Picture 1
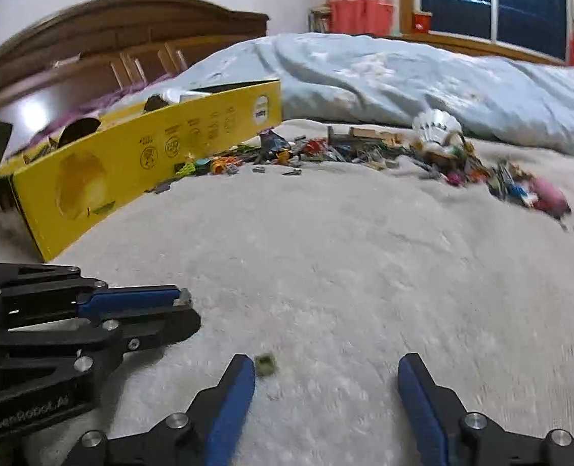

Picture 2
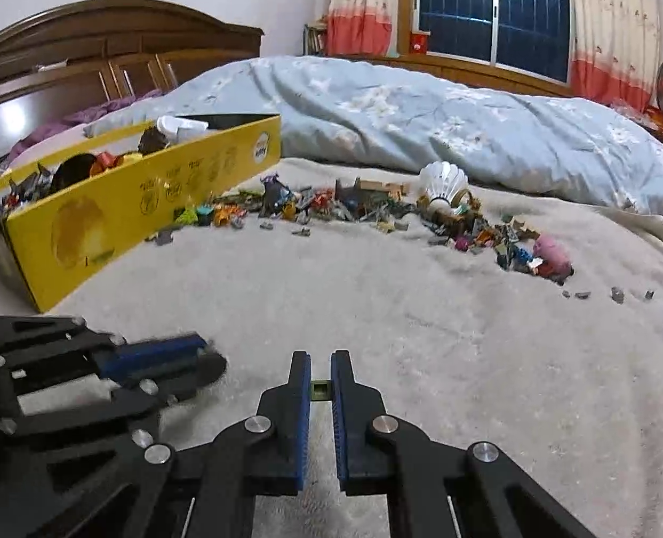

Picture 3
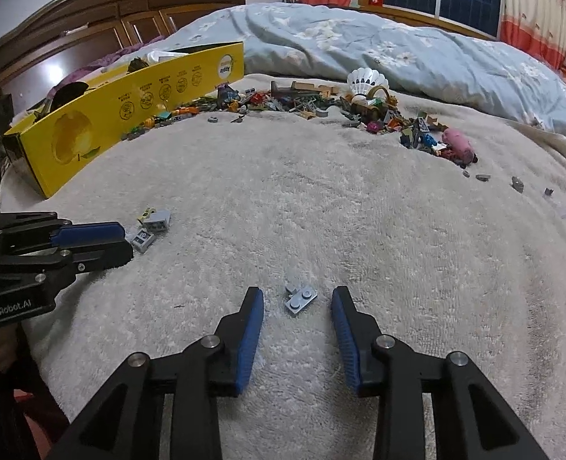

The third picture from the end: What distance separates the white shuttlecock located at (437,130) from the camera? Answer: approximately 34.4 cm
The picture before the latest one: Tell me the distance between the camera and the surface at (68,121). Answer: approximately 74.4 cm
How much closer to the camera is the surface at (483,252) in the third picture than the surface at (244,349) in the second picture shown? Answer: 6.3 cm
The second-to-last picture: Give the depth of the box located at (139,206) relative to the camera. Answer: approximately 29.1 cm
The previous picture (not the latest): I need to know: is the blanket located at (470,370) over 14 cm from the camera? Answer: yes
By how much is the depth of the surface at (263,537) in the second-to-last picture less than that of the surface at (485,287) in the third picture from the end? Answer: 4.1 cm
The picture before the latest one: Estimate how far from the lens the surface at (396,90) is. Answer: approximately 63.6 cm
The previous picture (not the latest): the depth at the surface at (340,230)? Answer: approximately 33.0 cm
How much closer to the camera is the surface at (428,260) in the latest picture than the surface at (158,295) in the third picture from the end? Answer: 2.6 cm
